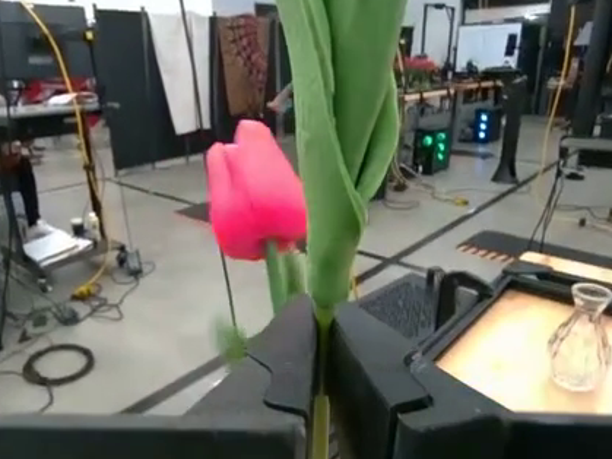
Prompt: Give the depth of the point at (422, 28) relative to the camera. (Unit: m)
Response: 5.26m

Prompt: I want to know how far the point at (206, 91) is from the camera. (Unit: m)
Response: 5.47m

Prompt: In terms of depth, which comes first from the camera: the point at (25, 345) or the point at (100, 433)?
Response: The point at (100, 433)

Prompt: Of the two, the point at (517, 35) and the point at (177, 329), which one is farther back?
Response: The point at (517, 35)

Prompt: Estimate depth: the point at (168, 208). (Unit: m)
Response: 4.22m

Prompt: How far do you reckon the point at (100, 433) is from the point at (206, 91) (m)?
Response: 5.79m

